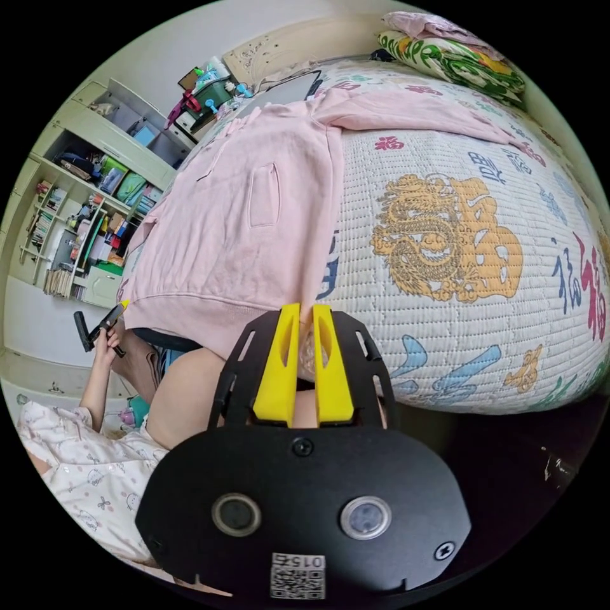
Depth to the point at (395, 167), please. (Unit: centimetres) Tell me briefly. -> About 27.2 cm from the camera.
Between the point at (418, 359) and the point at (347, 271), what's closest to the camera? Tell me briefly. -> The closer one is the point at (418, 359).
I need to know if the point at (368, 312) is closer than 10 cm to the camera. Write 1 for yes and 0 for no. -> 0
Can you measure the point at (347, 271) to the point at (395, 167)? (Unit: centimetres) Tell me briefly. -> I'd say 26.0 cm.
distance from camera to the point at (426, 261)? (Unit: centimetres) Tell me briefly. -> The camera is 24.0 cm from the point at (426, 261).
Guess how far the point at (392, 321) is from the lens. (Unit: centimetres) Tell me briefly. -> 25.3 cm from the camera.
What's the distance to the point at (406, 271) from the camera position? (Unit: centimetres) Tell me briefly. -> Its depth is about 25.1 cm.
